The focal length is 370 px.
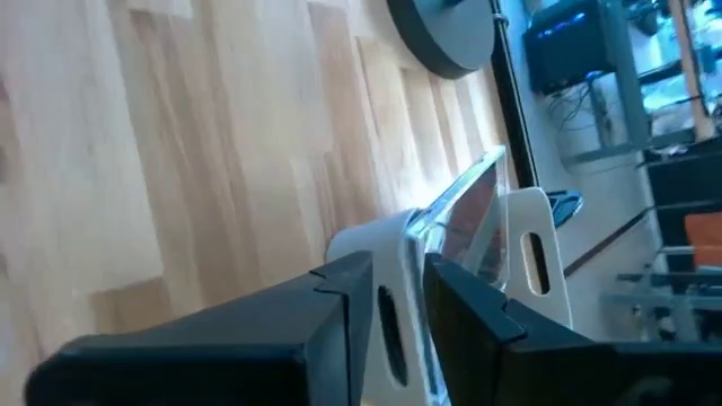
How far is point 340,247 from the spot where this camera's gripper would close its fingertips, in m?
0.14

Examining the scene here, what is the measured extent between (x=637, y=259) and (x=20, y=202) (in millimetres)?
3888

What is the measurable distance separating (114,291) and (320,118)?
16.7 cm

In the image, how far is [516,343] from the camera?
2.24 inches

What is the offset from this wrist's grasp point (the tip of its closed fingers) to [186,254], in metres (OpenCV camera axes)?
(-0.108, 0.008, 0.087)

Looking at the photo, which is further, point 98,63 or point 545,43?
point 545,43

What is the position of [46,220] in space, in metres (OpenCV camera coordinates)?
(-0.142, 0.007, 0.160)

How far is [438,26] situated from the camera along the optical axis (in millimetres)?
341

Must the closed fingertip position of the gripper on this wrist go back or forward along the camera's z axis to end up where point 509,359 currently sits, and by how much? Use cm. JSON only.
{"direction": "back", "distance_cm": 5.3}

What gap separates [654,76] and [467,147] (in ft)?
7.39

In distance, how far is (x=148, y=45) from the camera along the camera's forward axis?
19.8 centimetres

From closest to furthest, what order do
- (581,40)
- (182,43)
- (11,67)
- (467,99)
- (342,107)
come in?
(11,67) < (182,43) < (342,107) < (467,99) < (581,40)

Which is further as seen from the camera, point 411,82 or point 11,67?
point 411,82

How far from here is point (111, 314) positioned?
17.1cm

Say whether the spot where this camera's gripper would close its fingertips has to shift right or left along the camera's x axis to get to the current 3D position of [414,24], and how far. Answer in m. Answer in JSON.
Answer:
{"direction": "right", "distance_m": 0.032}

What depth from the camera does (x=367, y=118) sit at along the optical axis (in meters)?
0.30

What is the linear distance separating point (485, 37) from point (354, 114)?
207 mm

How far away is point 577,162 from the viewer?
2563 mm

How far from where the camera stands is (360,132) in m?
0.29

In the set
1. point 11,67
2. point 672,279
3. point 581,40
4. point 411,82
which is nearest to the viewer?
point 11,67

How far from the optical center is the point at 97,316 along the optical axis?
0.550 ft

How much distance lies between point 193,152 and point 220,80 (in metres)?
0.05

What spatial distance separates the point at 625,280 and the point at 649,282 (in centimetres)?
18.5

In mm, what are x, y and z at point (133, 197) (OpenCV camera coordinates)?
(-118, -3, 184)

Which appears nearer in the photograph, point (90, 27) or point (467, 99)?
point (90, 27)

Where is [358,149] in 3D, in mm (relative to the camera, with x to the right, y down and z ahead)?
(-7, -44, 290)

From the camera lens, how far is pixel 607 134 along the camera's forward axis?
250.7 centimetres
